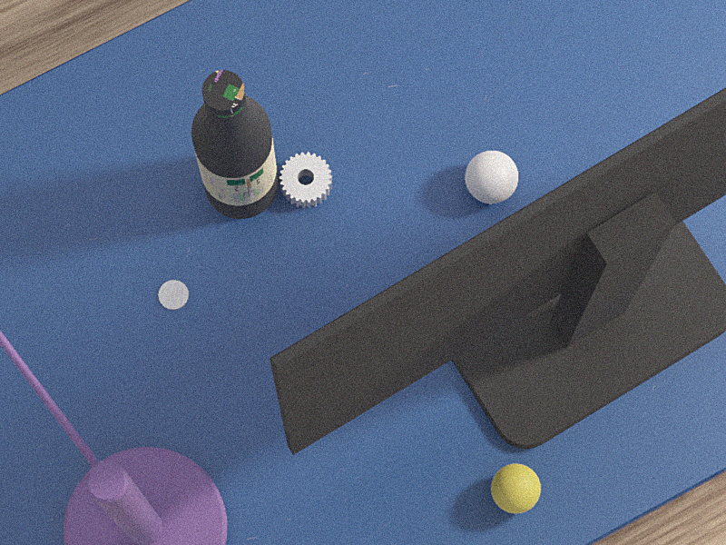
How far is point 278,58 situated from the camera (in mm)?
1685

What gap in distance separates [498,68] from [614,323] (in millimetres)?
236

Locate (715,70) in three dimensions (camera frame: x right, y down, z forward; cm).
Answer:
(29.2, -16.7, 168.4)

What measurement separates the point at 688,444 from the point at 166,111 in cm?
50.2

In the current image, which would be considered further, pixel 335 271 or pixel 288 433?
pixel 335 271

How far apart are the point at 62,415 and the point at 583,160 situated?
494 mm

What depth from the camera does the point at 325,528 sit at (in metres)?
1.591

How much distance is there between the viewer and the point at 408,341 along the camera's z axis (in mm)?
1359

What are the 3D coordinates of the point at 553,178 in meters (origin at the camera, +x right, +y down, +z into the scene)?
(0.155, -0.077, 1.660)

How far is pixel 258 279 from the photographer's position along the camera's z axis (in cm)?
163.9

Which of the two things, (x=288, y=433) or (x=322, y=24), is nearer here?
(x=288, y=433)

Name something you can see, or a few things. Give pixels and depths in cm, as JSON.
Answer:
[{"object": "gear", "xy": [300, 170], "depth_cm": 164.3}]

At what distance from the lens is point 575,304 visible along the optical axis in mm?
1504

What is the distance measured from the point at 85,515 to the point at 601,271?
0.466 meters

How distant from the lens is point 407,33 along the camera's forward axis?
5.547ft

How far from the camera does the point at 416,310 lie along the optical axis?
127.6 cm

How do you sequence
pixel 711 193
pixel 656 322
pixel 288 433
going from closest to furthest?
1. pixel 288 433
2. pixel 711 193
3. pixel 656 322

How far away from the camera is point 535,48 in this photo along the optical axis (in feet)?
5.537
